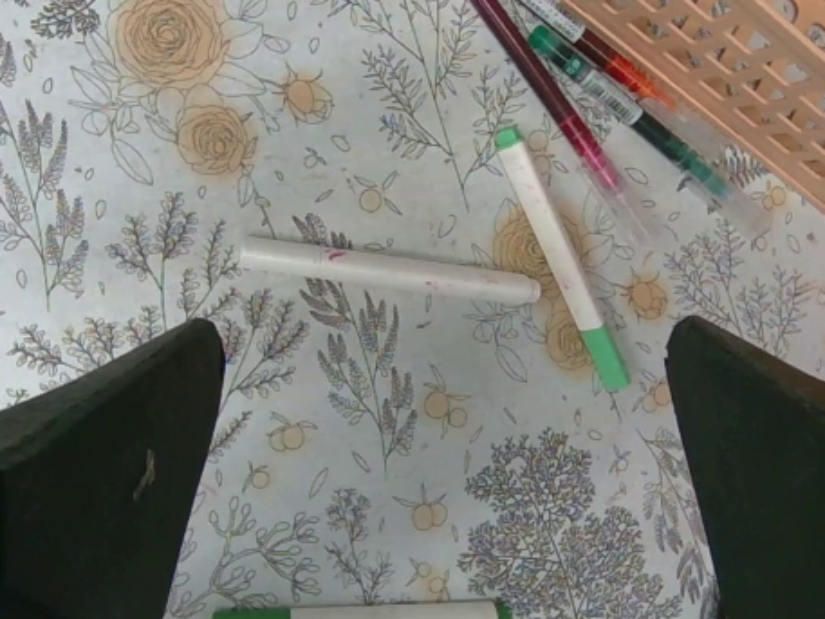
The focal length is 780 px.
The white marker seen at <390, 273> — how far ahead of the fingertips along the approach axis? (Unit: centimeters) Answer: Roughly 10.6 centimeters
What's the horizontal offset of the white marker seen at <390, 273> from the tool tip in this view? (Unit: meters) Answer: 0.022 meters left
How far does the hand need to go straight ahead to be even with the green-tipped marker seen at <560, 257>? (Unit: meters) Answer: Roughly 0.122 meters
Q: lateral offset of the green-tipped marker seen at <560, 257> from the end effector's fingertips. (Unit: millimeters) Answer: 48 millimeters right
